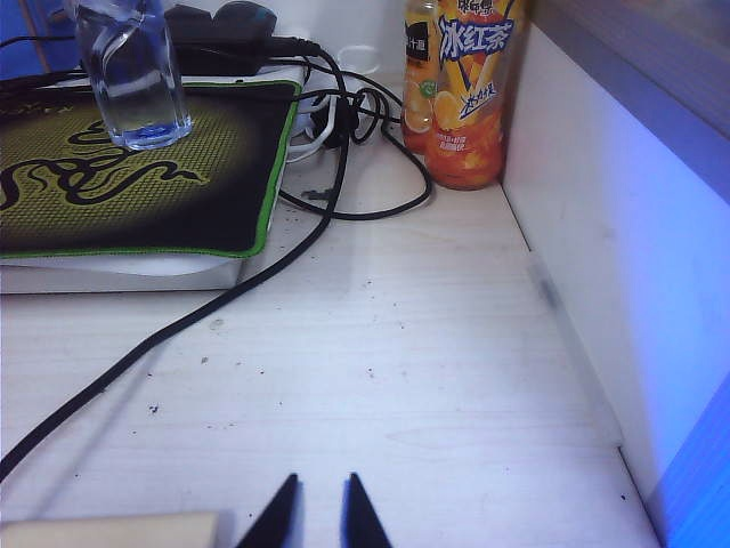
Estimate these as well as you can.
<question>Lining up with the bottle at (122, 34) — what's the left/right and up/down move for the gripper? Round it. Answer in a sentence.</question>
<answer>Pointing the fingers straight at the bottle at (122, 34) calls for a shift of 15cm to the left and 4cm up.</answer>
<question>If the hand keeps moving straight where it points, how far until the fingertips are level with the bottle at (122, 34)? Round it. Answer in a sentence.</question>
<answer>Along the gripper's pointing direction, the bottle at (122, 34) lies ahead of the fingertips by 28cm.</answer>
